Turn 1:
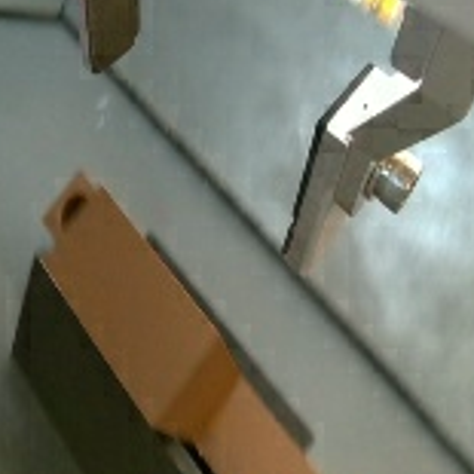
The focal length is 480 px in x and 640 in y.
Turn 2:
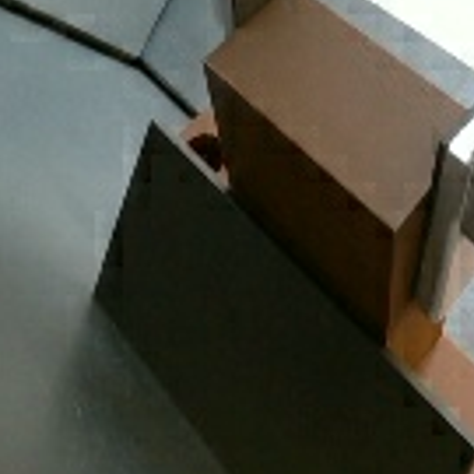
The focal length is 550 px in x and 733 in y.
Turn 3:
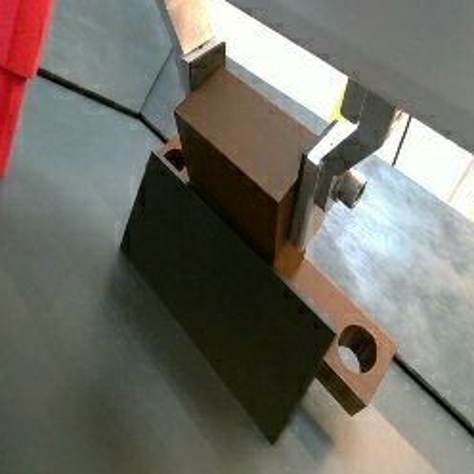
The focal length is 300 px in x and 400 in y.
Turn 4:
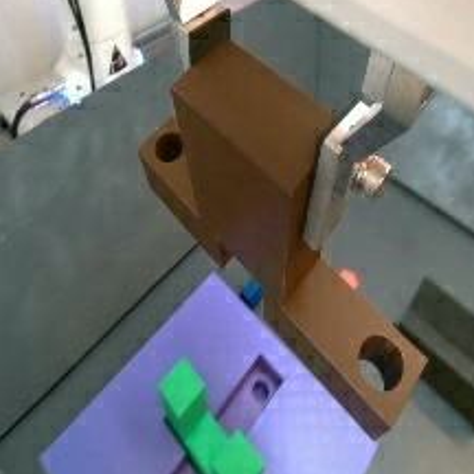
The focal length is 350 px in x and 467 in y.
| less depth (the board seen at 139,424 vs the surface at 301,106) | surface at 301,106 |
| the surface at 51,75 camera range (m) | 0.754 |
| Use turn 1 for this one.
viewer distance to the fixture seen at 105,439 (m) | 0.188 |
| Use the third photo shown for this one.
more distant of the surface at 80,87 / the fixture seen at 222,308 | surface at 80,87 |
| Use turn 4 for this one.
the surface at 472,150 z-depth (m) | 0.547 |
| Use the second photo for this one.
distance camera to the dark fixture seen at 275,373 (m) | 0.144 |
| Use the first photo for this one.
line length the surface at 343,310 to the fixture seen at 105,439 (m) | 0.239 |
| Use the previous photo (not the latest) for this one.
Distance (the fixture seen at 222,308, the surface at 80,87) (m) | 0.367 |
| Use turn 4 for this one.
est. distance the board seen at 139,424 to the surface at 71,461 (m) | 0.065 |
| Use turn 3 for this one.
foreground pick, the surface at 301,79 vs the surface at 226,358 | surface at 226,358 |
